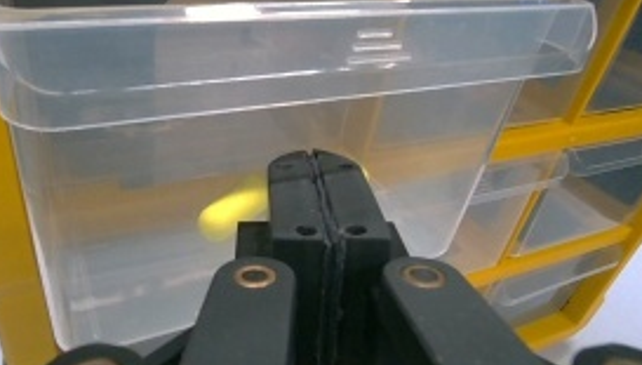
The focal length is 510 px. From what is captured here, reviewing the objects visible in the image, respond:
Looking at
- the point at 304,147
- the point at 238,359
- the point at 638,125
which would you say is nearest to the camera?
the point at 238,359

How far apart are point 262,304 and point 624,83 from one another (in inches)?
10.39

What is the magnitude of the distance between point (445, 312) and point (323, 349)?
0.028 meters

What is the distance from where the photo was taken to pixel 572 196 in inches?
12.42

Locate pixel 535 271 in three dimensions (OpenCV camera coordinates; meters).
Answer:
(0.130, 0.055, 0.334)

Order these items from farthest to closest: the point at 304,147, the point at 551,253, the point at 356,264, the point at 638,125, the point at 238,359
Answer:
the point at 551,253 > the point at 638,125 > the point at 304,147 > the point at 356,264 > the point at 238,359

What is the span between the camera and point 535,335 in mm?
408

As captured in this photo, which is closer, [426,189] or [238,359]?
[238,359]

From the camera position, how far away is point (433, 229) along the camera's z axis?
0.176 metres

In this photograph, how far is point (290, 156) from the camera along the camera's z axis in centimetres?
11.9

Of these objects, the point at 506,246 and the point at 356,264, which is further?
the point at 506,246

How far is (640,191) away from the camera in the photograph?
35.7 cm

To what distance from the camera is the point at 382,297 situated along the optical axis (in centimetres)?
7.6

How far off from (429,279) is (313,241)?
1.8cm

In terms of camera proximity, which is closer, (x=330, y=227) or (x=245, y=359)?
(x=245, y=359)

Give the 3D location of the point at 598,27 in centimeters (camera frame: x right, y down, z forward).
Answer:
(12.0, -6.8, 23.6)

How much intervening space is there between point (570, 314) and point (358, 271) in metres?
0.396

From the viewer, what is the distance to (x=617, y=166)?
28.5cm

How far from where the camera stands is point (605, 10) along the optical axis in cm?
22.9

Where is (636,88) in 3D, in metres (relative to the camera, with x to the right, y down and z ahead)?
(0.159, -0.048, 0.279)

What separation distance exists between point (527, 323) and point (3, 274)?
0.379 m

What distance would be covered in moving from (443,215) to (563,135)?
4.68 inches

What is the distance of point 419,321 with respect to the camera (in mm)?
67
